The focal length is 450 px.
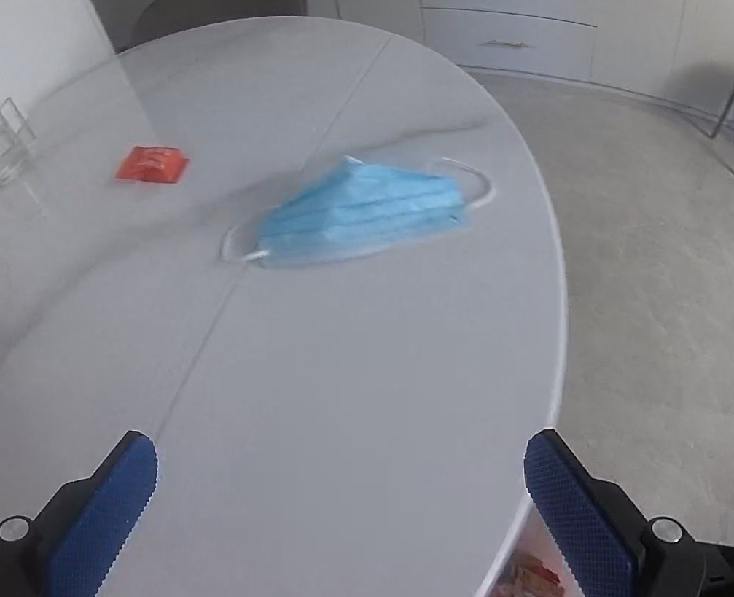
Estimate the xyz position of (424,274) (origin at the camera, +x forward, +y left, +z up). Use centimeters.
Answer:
(32.6, -4.2, 1.8)

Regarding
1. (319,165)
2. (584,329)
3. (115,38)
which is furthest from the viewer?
(115,38)

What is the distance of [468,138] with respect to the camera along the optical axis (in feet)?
1.37

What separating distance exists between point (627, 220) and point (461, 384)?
1.35 m

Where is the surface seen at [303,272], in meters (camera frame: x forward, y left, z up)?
(0.342, 0.048, 0.020)

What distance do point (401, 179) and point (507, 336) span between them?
14.3cm

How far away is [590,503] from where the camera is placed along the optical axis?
0.08 m

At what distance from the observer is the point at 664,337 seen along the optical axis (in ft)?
3.46

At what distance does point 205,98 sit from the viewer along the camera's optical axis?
55.9 cm

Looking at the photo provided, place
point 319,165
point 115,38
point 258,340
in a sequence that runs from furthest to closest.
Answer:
point 115,38 > point 319,165 > point 258,340

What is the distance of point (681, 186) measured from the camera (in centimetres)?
137.7

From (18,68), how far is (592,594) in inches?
46.60

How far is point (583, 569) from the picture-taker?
0.07 metres

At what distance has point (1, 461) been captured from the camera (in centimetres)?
27.1

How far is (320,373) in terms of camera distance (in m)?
0.29

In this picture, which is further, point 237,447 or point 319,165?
point 319,165

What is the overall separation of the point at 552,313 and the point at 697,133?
6.734 feet

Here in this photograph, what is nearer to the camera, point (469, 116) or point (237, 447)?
point (237, 447)

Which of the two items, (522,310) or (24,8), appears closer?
(522,310)

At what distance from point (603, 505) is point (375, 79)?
0.54 m

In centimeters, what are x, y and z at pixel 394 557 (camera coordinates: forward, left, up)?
(21.8, -1.7, -14.1)

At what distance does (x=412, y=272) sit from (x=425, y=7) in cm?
193.3

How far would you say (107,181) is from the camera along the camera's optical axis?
47.5cm
